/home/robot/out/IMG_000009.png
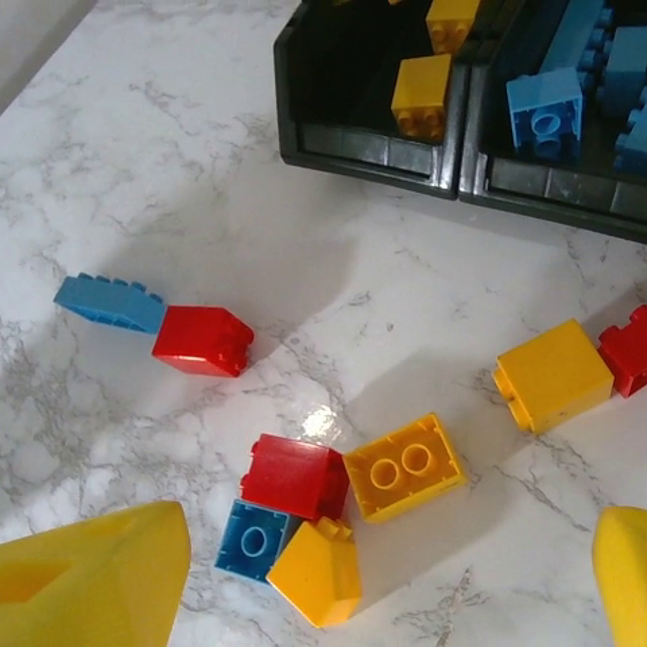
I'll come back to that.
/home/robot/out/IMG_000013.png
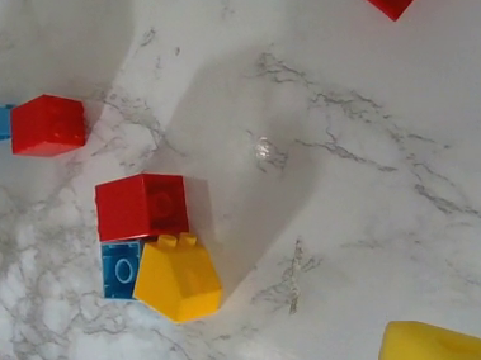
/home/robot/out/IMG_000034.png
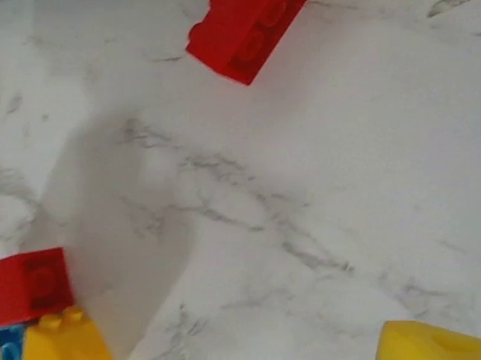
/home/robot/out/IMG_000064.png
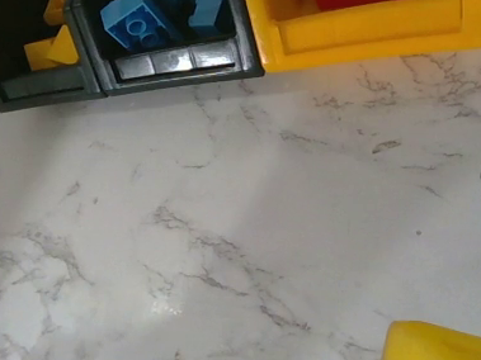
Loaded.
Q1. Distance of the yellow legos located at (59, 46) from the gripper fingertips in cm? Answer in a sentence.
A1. The separation between the fingertips and the yellow legos located at (59, 46) measures 34.6cm.

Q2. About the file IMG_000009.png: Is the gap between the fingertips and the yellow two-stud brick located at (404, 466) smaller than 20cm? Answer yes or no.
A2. yes

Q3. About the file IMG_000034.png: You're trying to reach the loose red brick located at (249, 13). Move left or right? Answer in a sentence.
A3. For alignment with the loose red brick located at (249, 13), the direction of travel is right.

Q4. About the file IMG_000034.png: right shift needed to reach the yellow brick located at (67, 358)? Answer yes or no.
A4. no

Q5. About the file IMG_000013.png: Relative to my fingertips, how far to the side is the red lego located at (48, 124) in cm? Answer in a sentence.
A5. Taken left-right from the claw, the red lego located at (48, 124) is located 8.8cm left.

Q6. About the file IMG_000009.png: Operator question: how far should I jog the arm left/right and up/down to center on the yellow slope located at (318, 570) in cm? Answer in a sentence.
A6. The in-plane displacement between the gripper axis and the yellow slope located at (318, 570) amounts to 3.0cm left and 11.2cm down.

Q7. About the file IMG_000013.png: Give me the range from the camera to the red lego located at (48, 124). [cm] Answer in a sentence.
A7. The distance between the camera and the red lego located at (48, 124) comes out to 31.2cm.

